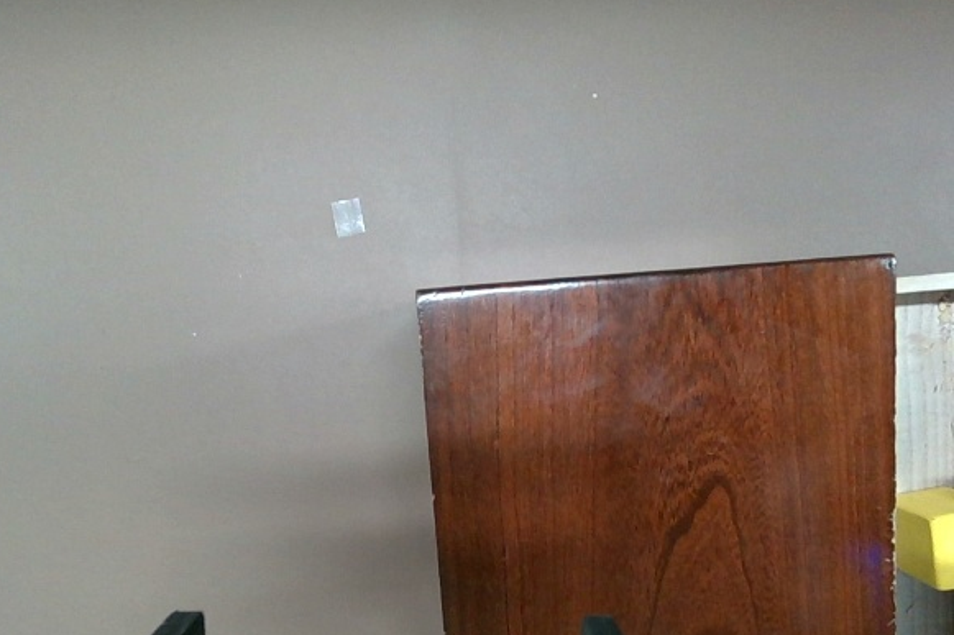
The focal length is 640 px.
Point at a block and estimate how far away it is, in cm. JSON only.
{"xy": [925, 539], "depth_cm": 40.2}
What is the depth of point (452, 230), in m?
0.541
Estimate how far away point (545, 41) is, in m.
0.525
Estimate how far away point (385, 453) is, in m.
0.561
